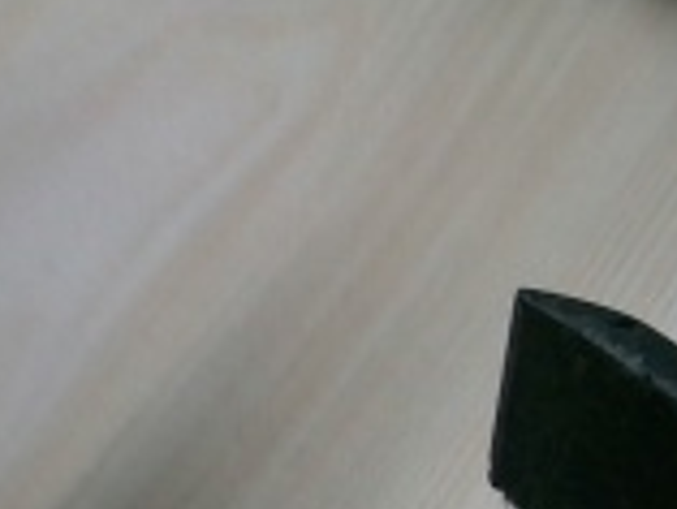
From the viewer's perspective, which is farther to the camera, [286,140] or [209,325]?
[286,140]

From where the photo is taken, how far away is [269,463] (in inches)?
6.53

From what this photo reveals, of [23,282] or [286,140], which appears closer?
[23,282]

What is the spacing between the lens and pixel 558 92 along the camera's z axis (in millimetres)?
223

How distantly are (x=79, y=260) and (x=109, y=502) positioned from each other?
4.6cm

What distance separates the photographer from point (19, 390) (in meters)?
0.158

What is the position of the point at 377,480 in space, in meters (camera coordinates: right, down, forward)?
(0.006, 0.040, 0.171)

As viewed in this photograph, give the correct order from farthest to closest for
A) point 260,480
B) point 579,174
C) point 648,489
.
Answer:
point 579,174, point 260,480, point 648,489

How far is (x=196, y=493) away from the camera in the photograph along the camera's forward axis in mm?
160

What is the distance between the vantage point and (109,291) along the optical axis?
0.171 metres

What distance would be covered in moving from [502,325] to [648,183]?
0.167 ft

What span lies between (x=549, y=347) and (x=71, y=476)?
0.090 metres

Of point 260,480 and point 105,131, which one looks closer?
point 260,480

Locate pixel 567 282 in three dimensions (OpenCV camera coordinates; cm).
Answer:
(4.4, 0.6, 20.1)

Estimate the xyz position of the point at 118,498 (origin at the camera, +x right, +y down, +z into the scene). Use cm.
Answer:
(-3.7, 4.2, 15.5)

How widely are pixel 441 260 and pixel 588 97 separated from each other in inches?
2.27

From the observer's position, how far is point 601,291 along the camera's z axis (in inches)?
7.95

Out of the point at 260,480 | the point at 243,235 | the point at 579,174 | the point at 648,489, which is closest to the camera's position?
the point at 648,489

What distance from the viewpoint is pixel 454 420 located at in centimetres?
18.0

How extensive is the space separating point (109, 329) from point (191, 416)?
2.2cm

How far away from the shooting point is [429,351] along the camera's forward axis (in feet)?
0.606

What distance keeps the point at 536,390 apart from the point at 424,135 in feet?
0.371

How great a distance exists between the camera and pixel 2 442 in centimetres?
15.3
